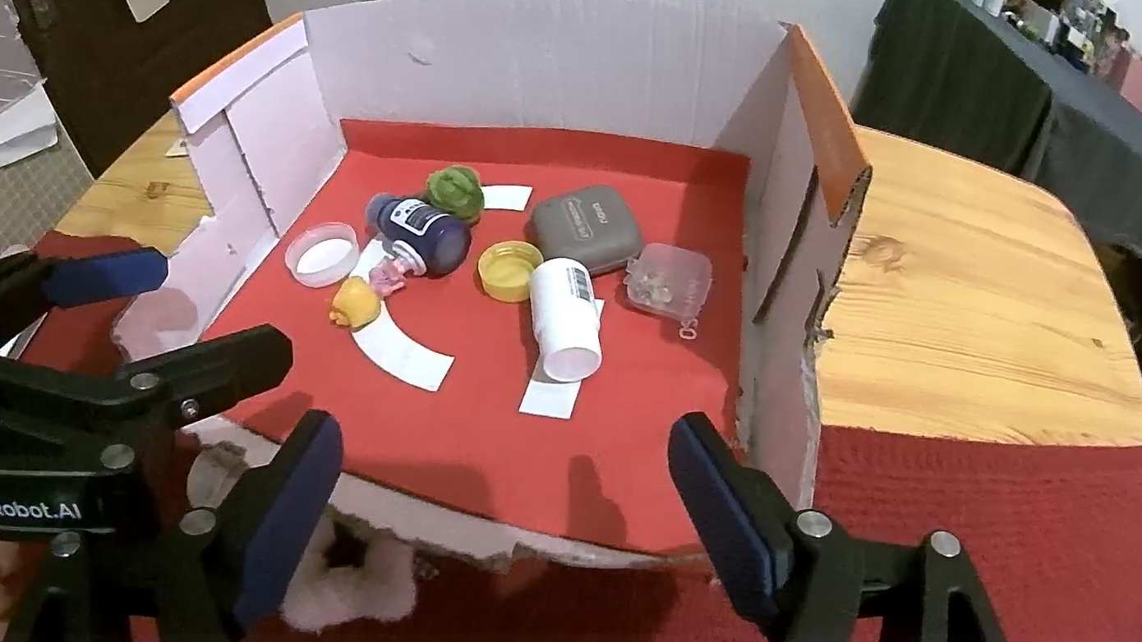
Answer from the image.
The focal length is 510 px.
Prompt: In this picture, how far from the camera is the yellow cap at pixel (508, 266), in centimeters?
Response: 23.6 centimeters

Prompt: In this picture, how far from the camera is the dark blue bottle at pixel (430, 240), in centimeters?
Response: 22.8 centimeters

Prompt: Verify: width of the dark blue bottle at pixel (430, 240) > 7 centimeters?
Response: No

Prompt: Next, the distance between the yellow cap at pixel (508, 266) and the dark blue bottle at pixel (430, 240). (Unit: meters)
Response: 0.038 meters

